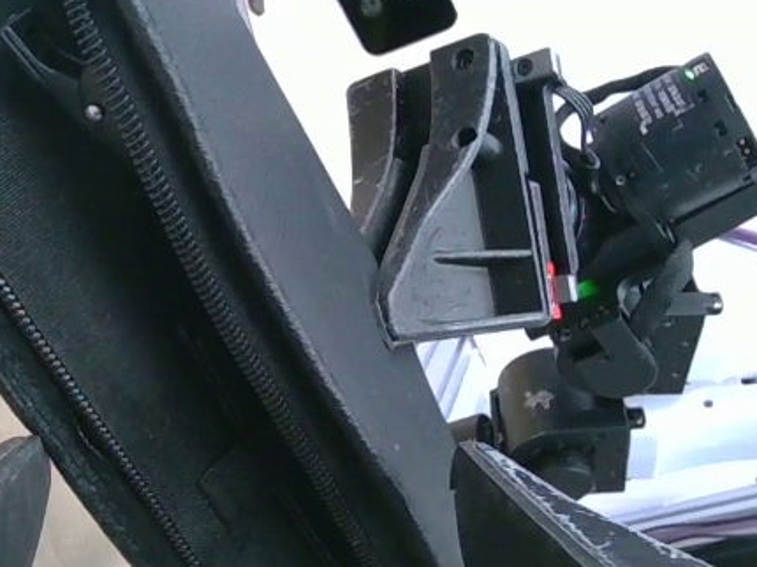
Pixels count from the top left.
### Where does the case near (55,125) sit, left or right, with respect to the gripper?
left

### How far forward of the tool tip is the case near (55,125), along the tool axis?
about 1.8 inches

